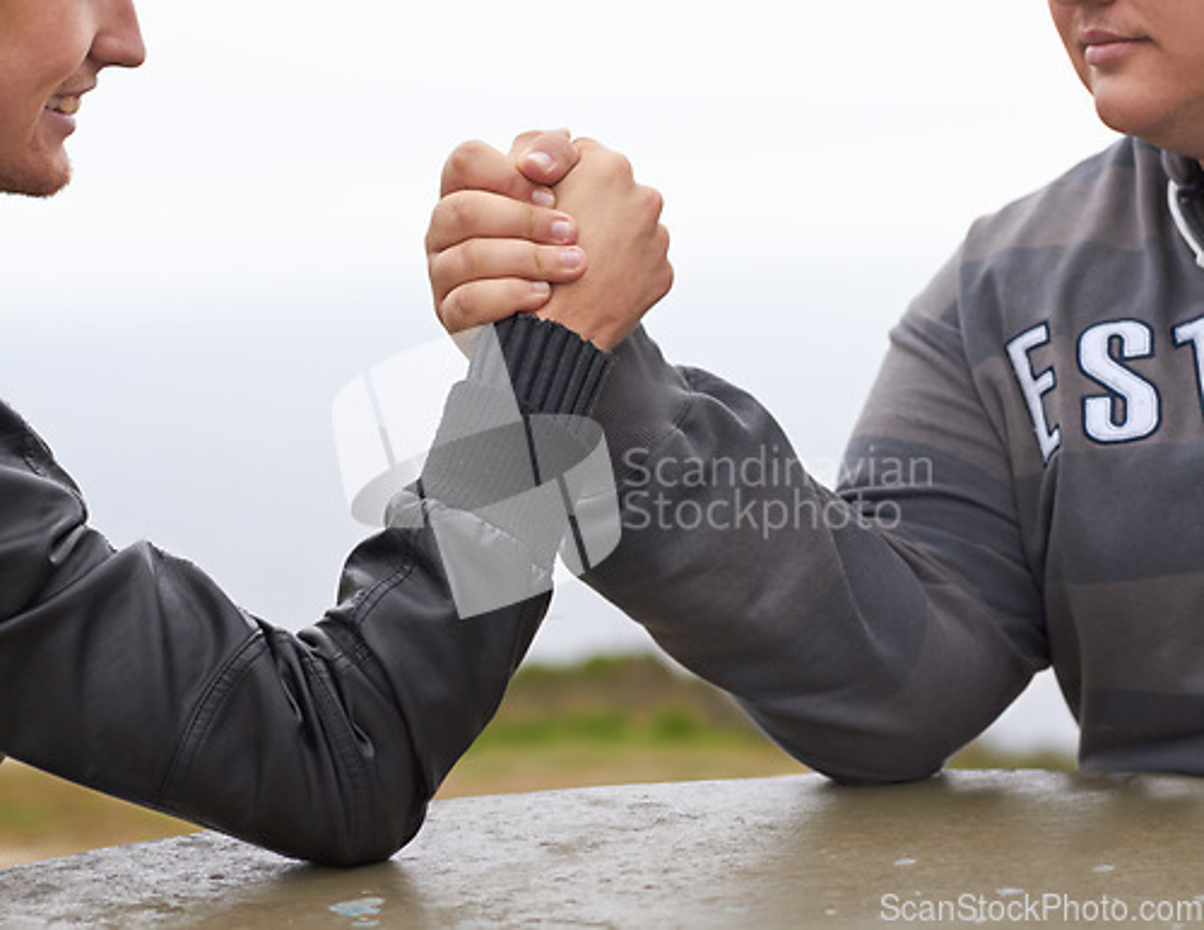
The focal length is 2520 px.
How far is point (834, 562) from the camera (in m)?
1.59
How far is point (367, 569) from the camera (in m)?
1.44
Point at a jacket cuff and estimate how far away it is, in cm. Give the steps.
Position in the image: (543, 367)
Opposite edges: (477, 345), (600, 384)
Size in pixels = sqrt((600 - 477)^2 + (384 - 345)^2) = 129 px
Real size ≈ 7.5 cm
Distance = focal length * real size / size in pixels = 2520 * 7.5 / 129 = 146.5 cm
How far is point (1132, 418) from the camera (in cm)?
165.0
